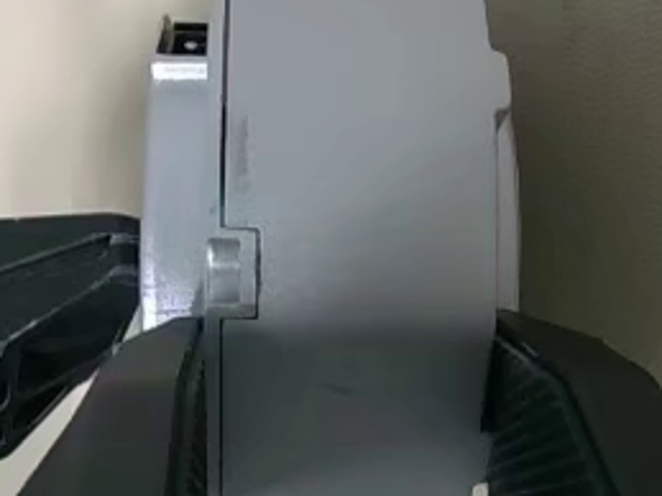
What depth would a depth sensor at the camera report for the grey motor housing seen at (x=354, y=264)?
~8.7cm.
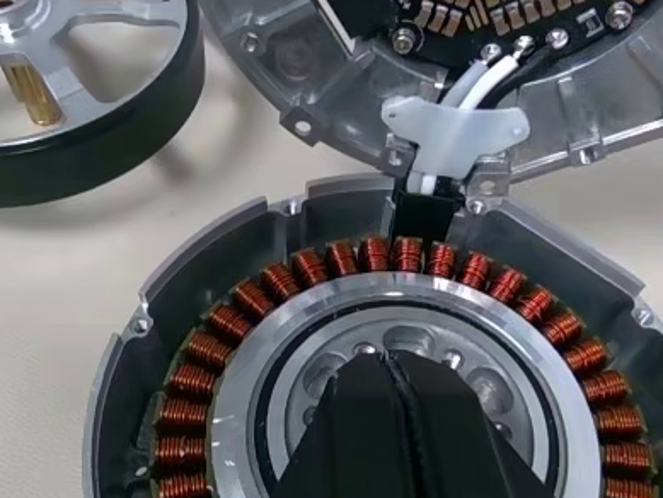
What depth would a depth sensor at the camera report for the motor housing seen at (x=176, y=422)?
~10.1cm.
